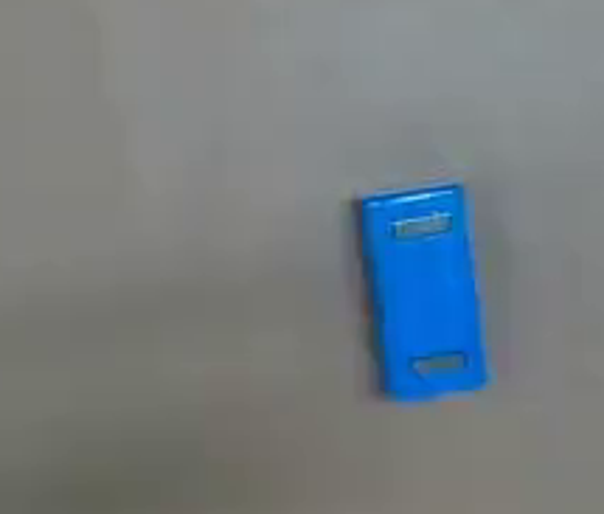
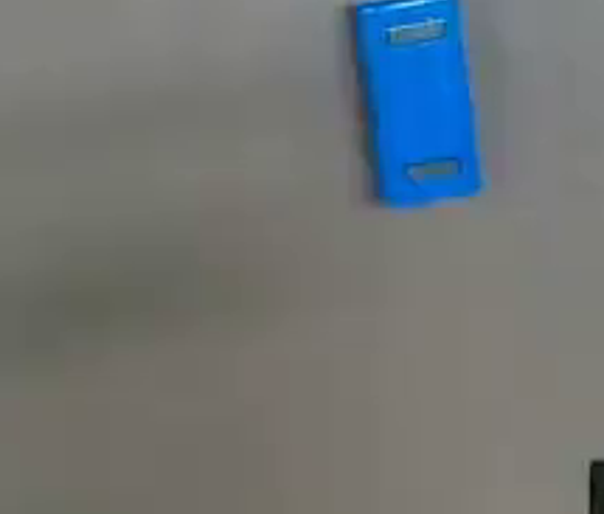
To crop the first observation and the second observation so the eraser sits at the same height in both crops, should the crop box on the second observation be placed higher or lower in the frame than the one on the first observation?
higher
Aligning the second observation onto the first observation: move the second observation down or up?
down
